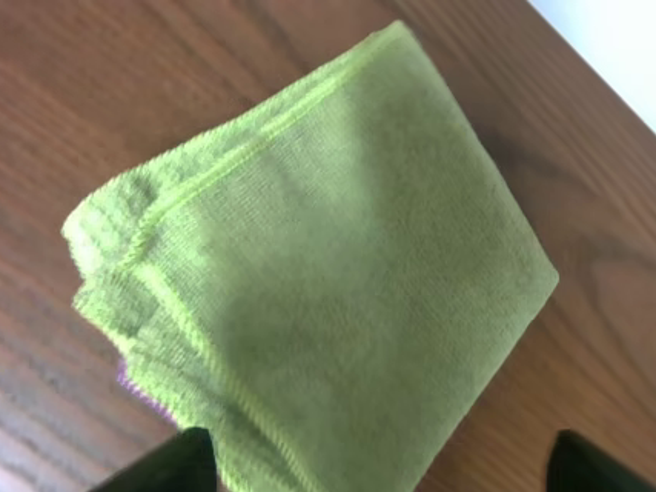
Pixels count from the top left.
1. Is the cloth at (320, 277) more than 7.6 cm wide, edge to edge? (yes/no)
yes
